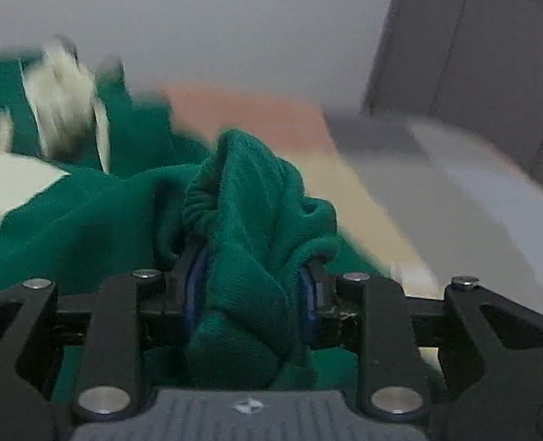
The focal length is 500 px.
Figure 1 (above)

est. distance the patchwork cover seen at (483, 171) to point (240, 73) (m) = 1.22
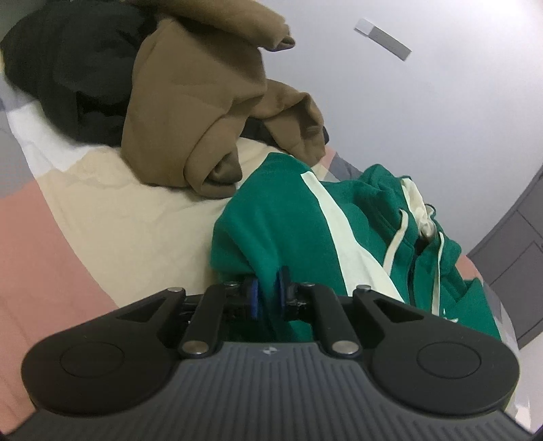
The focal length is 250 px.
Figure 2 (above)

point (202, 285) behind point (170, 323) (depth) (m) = 0.14
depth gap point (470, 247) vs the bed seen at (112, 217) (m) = 1.30
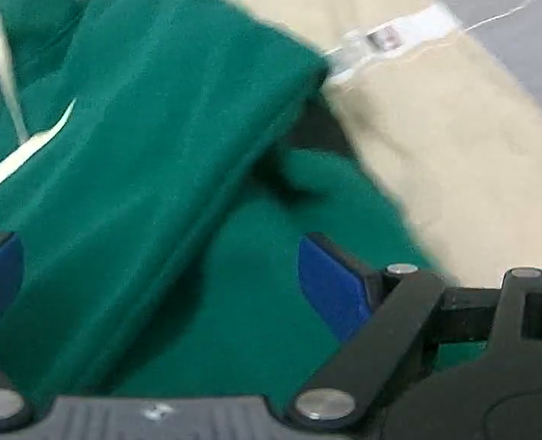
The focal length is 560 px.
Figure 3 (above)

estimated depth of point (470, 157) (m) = 0.26
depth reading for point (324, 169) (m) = 0.23
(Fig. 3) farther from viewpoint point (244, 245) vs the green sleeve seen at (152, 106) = green sleeve seen at (152, 106)
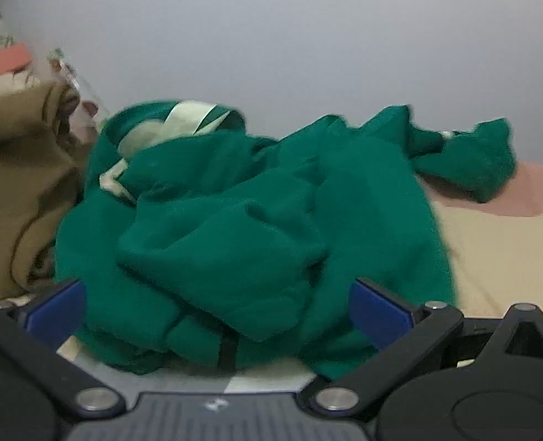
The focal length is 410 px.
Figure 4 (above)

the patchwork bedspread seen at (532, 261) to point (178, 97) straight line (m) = 1.73
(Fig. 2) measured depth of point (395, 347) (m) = 0.06
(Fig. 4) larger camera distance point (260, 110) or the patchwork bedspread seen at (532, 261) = point (260, 110)
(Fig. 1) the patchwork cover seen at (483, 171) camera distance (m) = 0.75
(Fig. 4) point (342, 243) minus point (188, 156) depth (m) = -0.20
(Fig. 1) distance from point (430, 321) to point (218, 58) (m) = 1.74
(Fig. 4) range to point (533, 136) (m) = 1.52
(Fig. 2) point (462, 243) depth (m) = 1.51
